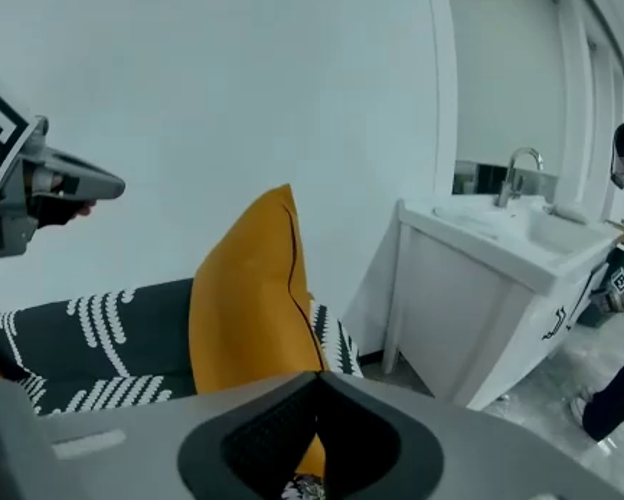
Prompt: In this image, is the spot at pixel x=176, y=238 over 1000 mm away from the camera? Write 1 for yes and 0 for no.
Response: 0

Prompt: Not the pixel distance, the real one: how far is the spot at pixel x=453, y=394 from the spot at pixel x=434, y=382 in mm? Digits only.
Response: 101

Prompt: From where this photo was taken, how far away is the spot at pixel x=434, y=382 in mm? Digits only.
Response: 642

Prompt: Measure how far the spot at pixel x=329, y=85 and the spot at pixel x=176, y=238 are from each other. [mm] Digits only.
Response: 607

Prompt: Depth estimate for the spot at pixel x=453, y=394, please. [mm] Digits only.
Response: 543

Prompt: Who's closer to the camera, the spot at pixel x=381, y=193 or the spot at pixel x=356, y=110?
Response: spot at pixel x=356, y=110

